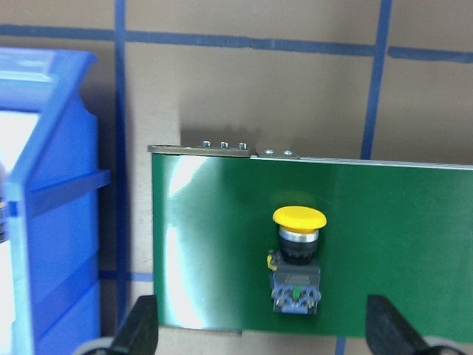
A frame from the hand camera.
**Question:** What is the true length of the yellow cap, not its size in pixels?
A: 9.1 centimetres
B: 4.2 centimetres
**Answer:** B: 4.2 centimetres

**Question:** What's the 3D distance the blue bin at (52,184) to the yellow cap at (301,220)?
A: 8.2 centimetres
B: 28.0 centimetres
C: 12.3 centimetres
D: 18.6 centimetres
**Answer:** D: 18.6 centimetres

